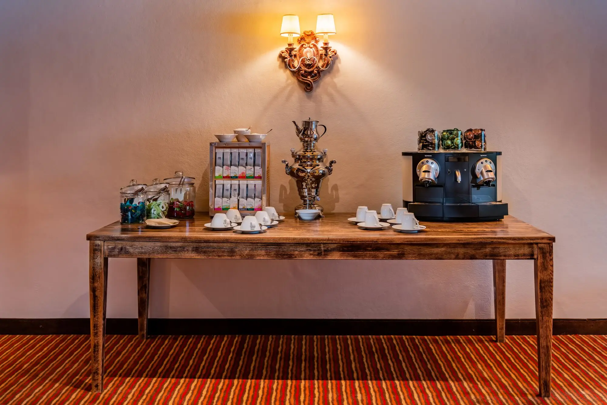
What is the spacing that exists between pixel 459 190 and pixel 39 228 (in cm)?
224

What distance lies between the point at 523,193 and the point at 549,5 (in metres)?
0.99

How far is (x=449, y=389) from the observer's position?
2123 mm

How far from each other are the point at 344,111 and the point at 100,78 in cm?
133

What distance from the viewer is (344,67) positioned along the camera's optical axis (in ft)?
8.65

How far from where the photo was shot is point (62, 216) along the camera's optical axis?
271cm

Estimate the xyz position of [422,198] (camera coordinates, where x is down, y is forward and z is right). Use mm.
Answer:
(-17, 2303, 557)

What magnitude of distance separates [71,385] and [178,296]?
0.73 meters

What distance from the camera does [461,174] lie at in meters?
2.25

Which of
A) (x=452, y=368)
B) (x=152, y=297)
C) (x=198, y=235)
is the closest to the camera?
(x=198, y=235)

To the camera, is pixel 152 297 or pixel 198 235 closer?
pixel 198 235

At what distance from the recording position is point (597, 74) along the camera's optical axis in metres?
2.59

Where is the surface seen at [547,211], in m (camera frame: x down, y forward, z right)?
(0.05, 2.68, 1.33)

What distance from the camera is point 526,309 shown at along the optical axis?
2.73 meters

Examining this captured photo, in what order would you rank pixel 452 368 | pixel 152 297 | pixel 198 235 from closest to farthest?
pixel 198 235
pixel 452 368
pixel 152 297

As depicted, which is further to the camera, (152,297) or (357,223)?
(152,297)

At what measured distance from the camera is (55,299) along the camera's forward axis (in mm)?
2758

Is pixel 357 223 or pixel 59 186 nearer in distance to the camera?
pixel 357 223

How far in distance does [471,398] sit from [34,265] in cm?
236

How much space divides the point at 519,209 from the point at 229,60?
69.5 inches

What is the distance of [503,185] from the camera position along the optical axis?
8.72 feet

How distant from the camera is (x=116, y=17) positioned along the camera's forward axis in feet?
8.60

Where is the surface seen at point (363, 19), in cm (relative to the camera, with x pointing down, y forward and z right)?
(-97, 261, 32)
